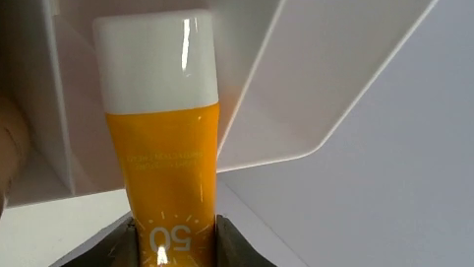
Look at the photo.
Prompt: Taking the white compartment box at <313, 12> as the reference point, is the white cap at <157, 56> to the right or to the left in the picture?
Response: left

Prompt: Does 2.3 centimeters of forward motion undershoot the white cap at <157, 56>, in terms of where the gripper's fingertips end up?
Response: no

